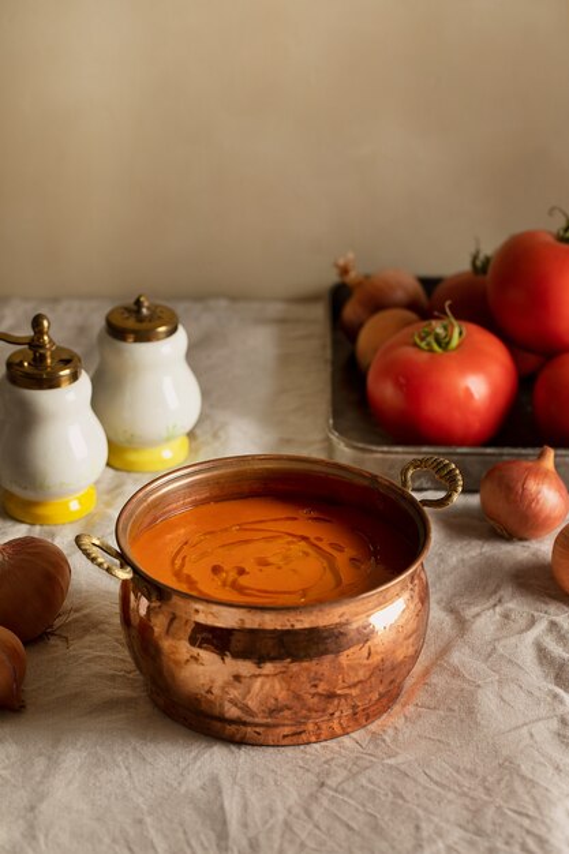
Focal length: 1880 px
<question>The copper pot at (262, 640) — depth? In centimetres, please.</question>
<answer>About 94.3 centimetres.</answer>
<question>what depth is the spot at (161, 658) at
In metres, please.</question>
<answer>About 0.968 metres.</answer>
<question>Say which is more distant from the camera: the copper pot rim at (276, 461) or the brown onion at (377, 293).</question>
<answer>The brown onion.</answer>
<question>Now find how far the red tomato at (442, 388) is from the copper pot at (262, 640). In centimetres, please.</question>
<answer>About 31.7 centimetres.</answer>
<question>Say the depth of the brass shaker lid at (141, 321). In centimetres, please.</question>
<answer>About 120.9 centimetres.</answer>
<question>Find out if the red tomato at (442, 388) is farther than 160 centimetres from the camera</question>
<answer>No.</answer>
